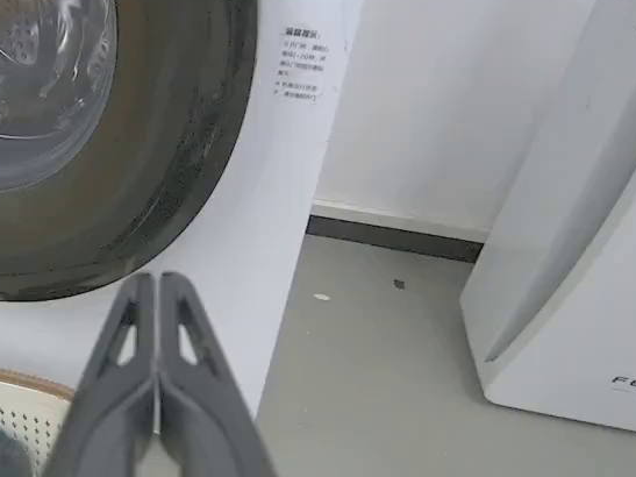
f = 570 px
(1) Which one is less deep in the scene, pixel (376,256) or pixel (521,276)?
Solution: pixel (521,276)
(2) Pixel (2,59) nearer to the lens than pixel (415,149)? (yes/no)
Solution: yes
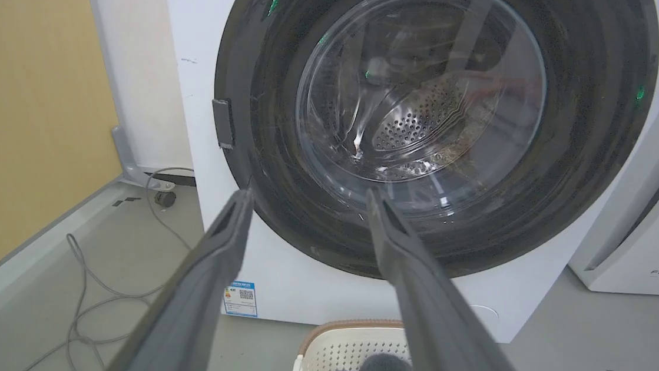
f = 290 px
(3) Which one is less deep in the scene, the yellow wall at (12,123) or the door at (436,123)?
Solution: door
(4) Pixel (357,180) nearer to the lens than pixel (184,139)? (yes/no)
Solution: yes
